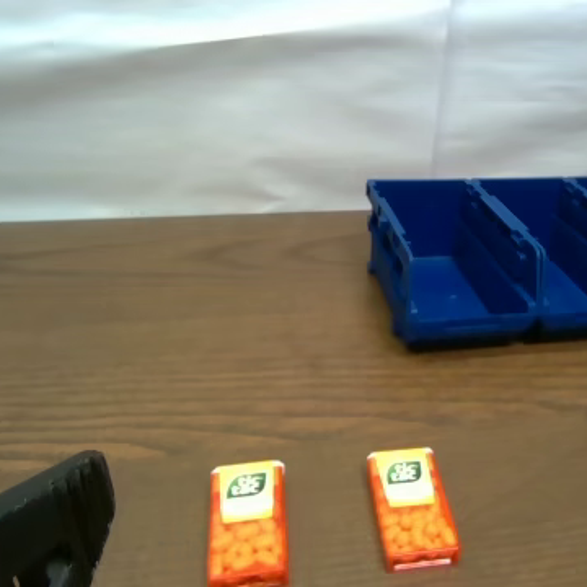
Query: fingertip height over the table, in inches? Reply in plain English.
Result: The fingertips are 6.6 inches off the table.
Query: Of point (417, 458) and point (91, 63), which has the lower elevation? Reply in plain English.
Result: Of point (417, 458) and point (91, 63), point (417, 458) is lower.
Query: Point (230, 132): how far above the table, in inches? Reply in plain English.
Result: Relative to the table, the height of point (230, 132) is 3.7 inches.
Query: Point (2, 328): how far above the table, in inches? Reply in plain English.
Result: Measured up from the table, point (2, 328) is at 0.0 inches.
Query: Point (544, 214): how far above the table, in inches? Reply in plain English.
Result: Point (544, 214) is 1.8 inches above the table.
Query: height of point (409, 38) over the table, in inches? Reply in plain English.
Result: Measured up from the table, point (409, 38) is at 7.4 inches.
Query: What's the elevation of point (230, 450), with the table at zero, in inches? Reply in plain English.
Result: Measured up from the table, point (230, 450) is at 0.0 inches.
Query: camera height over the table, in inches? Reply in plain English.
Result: The camera is 9.8 inches above the table.
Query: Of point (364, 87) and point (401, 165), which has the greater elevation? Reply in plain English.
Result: The one that's higher is point (364, 87).
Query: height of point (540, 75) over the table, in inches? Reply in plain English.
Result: Point (540, 75) is 6.1 inches above the table.
